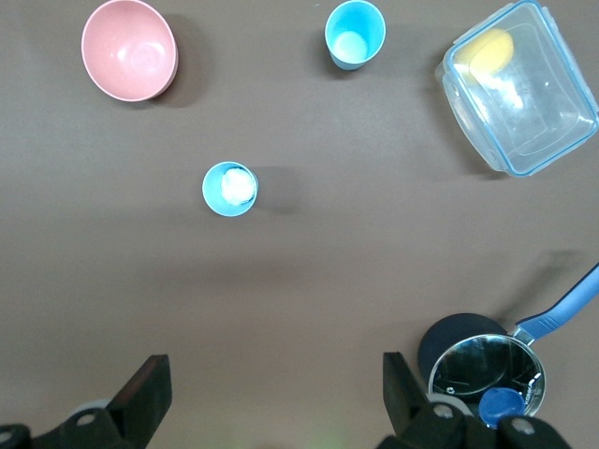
Q: How far are the gripper fingertips from the blue cup located at <229, 186> in cm?
A: My estimate: 44.6 cm.
